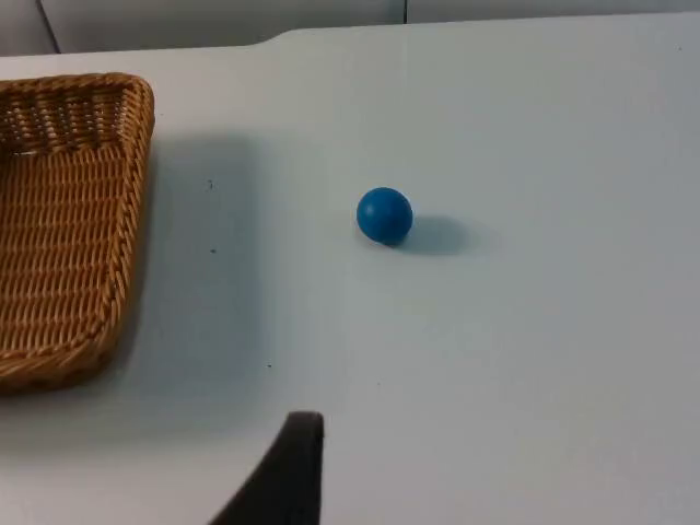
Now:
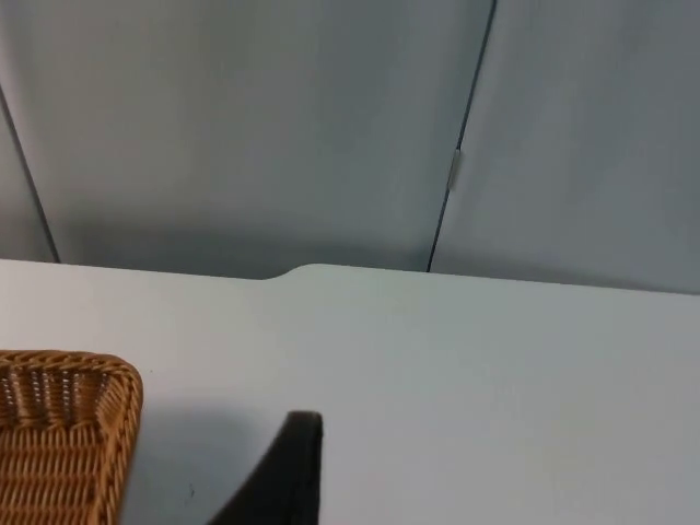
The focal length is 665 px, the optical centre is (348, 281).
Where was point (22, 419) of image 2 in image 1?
[54, 147]
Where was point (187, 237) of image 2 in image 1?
[178, 28]
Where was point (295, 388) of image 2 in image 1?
[292, 114]
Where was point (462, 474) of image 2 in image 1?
[448, 150]
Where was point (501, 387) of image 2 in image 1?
[479, 91]
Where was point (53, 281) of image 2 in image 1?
[62, 68]
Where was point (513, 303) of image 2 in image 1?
[486, 34]
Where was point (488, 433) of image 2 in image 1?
[469, 122]
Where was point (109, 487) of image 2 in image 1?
[136, 153]
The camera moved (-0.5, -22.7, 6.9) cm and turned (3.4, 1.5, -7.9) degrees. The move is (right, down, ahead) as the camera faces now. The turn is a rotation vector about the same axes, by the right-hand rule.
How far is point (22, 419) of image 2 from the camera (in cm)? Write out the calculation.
Same point in image 1: (54, 147)
Lens distortion: small
With the camera's turn undone = (54, 147) rotated by (-3.4, -1.5, 7.9) degrees = (55, 146)
Parallax in y = 146 - 419 = -273 px
Pixels from centre = 146 - 281 = -135 px
Depth = (focal length × move down - pixels from centre × move ahead) / parallax = (665 × (-22.7) - (-135) × 6.9) / (-273) = (-15095.5 - (-931.5)) / (-273) = -14164 / (-273) = 51.9 cm
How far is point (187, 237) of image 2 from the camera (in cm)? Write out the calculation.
Same point in image 1: (178, 28)
Lens distortion: small
With the camera's turn undone = (178, 28) rotated by (-3.4, -1.5, 7.9) degrees = (197, 49)
Parallax in y = 49 - 237 = -188 px
Pixels from centre = 49 - 281 = -232 px
Depth = (focal length × move down - pixels from centre × move ahead) / parallax = (665 × (-22.7) - (-232) × 6.9) / (-188) = (-15095.5 - (-1600.8)) / (-188) = -13494.7 / (-188) = 71.8 cm
